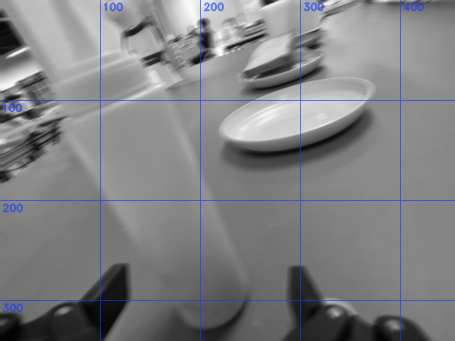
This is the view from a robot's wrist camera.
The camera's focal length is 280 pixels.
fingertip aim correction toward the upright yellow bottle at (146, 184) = left: 0.023 m, up: 0.060 m
